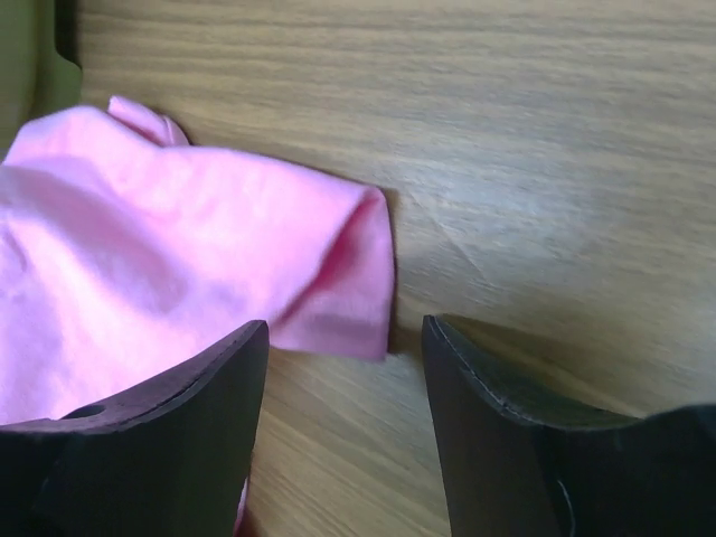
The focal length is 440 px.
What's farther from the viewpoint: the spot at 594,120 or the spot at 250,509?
the spot at 250,509
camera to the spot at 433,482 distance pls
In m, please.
0.154 m
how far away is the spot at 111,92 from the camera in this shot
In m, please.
0.254 m
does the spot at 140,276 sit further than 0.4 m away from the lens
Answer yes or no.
no
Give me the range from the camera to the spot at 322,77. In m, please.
0.166 m
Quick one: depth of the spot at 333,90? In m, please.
0.163 m
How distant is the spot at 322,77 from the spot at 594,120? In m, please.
0.097 m
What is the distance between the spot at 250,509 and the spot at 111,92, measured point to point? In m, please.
0.242 m
